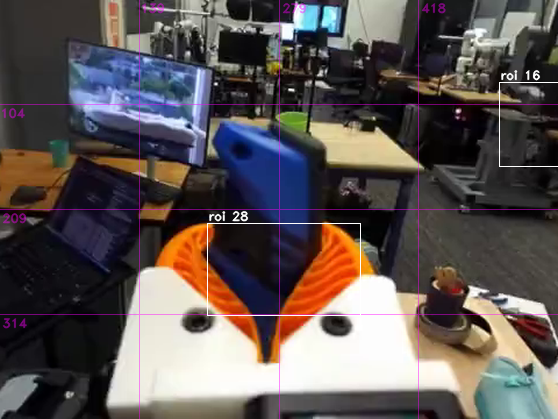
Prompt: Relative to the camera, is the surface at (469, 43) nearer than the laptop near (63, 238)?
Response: No

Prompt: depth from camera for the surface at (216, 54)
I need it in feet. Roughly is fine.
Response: 19 ft

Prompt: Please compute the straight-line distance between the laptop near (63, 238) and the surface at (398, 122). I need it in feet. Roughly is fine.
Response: 19 ft

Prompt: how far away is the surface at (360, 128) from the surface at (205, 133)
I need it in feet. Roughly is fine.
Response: 6 ft

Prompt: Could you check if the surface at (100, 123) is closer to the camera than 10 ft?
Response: Yes

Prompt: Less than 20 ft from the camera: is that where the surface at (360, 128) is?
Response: Yes

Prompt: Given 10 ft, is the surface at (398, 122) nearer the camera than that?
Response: No

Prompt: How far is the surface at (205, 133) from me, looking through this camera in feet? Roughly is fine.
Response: 5 ft

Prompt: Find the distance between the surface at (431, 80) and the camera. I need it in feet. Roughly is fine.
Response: 20 ft

